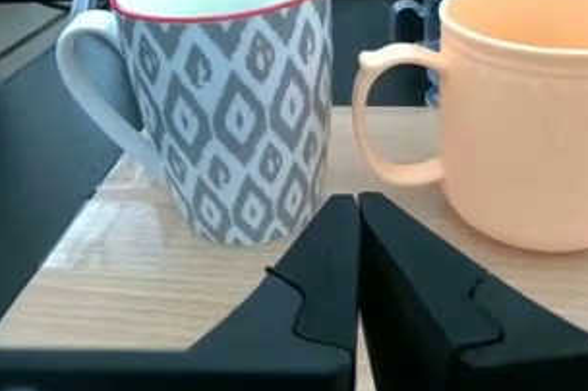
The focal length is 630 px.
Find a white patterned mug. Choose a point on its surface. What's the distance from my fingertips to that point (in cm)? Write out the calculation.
Where the fingertips would meet: at (353, 217), depth: about 10.9 cm
White patterned mug: at (219, 22), depth: about 20.6 cm
Ahead = object depth - fingertip depth = 20.6 - 10.9 = 9.7 cm
Right of the fingertips: about -3.4 cm
Down from the fingertips: about -4.8 cm
Straight-line distance = sqrt(ahead^2 + right^2 + down^2) = sqrt(9.7^2 + (-3.4)^2 + (-4.8)^2) = 11.3 cm
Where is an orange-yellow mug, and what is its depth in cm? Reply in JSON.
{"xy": [558, 59], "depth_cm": 19.4}
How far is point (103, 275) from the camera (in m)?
0.253
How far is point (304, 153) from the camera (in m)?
0.246
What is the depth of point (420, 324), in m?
0.068
